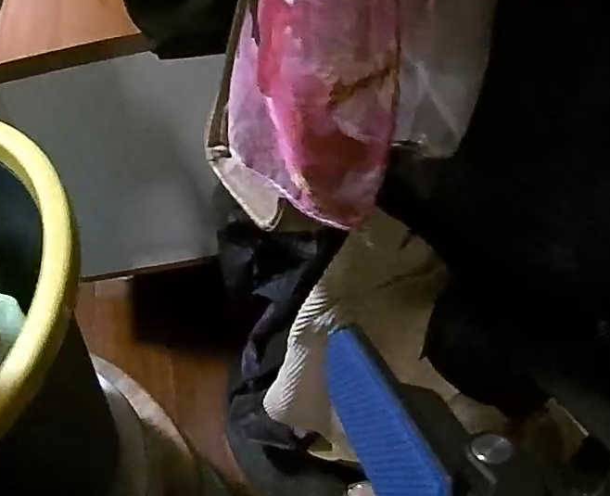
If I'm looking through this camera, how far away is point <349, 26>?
14.2cm
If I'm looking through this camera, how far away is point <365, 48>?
14.8cm
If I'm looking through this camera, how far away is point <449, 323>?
29.2cm
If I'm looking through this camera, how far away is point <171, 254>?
78.8cm
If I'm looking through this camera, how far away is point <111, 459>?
37.5cm
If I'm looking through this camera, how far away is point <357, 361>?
11.0cm
